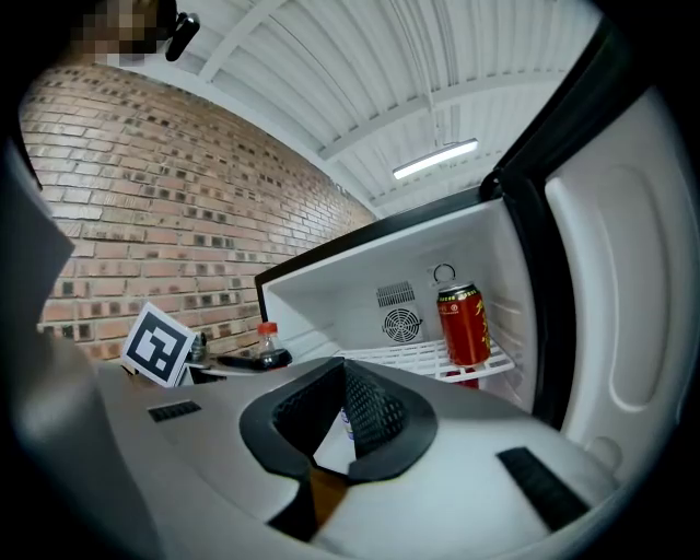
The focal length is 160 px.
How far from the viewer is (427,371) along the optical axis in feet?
0.714

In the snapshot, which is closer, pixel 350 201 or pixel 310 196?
pixel 310 196

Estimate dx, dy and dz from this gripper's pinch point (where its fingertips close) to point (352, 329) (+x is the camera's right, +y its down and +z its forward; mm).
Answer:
(12, 87, 319)

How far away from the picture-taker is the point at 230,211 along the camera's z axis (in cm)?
62.8

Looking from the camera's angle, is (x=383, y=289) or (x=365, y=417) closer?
(x=365, y=417)

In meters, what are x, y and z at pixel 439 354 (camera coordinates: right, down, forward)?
(0.155, 0.137, 0.254)

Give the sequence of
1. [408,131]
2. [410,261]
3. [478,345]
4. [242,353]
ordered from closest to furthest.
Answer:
[478,345] → [410,261] → [242,353] → [408,131]

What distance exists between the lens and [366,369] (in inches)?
3.48

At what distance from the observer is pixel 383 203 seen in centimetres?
283.5

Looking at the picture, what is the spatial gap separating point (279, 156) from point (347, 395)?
1.375 metres

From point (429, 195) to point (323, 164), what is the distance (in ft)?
7.509

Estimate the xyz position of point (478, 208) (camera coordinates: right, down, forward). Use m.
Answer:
(0.133, -0.071, 0.140)

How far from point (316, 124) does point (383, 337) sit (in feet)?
6.163

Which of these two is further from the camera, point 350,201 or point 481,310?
point 350,201

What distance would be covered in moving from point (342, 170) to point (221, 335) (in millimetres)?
2163

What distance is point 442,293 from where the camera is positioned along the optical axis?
0.700 ft

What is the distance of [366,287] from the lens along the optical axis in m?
0.411

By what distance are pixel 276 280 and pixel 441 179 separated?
10.390 feet

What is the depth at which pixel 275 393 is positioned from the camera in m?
0.060

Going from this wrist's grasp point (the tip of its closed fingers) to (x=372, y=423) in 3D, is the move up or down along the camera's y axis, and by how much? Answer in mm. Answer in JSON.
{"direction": "down", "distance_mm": 23}

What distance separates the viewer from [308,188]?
1222 mm

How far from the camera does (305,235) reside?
1073mm

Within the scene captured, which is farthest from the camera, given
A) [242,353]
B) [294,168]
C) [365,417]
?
[294,168]

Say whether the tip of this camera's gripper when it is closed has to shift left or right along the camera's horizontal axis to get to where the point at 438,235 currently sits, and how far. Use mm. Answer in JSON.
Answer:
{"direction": "right", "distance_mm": 123}

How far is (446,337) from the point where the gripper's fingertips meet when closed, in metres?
0.185

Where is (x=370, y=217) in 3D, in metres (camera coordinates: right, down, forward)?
(0.305, -0.934, 2.482)

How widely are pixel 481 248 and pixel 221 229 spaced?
849mm
